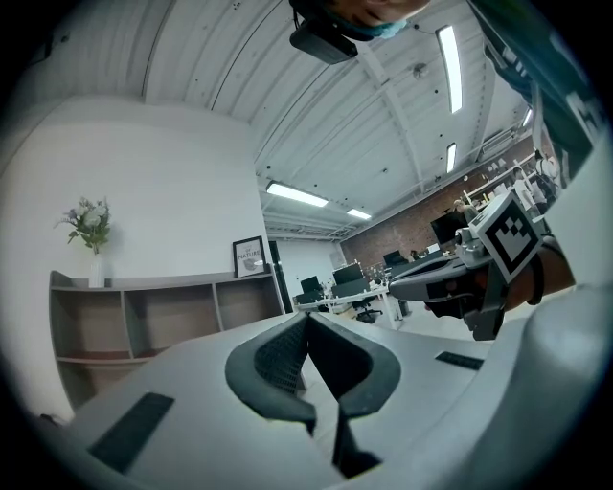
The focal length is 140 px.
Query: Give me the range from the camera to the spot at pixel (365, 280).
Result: Roughly 2.38 m.
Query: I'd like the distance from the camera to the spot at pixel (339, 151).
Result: 2.06 m.
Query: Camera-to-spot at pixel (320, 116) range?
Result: It's roughly 1.43 m from the lens.
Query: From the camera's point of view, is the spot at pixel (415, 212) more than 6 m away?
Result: No.
